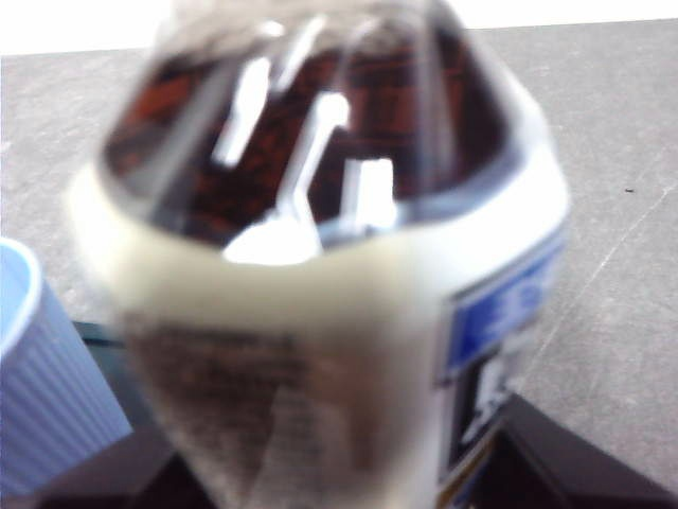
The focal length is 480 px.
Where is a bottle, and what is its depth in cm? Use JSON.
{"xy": [319, 207], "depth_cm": 22.0}
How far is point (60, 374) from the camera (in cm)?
13.9
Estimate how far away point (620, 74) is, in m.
0.405
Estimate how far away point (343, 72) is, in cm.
28.4
